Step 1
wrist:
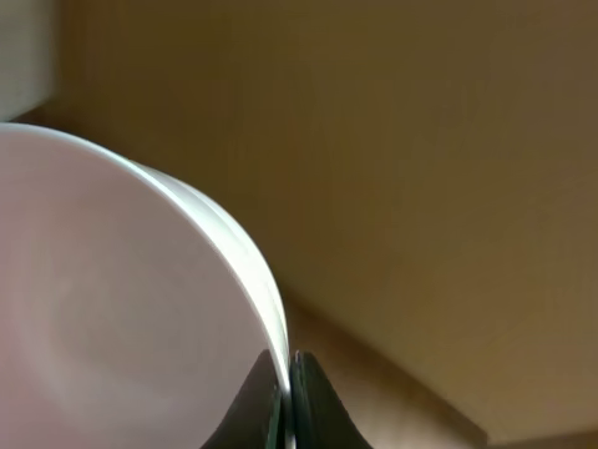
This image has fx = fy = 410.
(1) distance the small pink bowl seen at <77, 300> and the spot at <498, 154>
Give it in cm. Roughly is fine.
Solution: 33 cm.
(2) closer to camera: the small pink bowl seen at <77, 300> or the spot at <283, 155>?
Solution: The small pink bowl seen at <77, 300>.
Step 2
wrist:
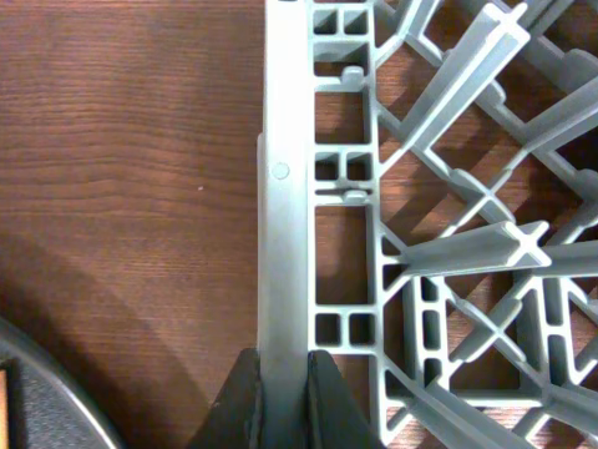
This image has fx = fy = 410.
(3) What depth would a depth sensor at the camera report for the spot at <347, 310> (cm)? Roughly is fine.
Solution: 18 cm.
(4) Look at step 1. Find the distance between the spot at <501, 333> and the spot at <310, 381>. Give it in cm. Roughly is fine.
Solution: 44 cm.
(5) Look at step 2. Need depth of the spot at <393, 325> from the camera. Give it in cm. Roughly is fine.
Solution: 19 cm.
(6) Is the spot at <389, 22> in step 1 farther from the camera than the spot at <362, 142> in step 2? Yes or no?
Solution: Yes.
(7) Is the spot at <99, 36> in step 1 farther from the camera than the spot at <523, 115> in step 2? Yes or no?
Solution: Yes.
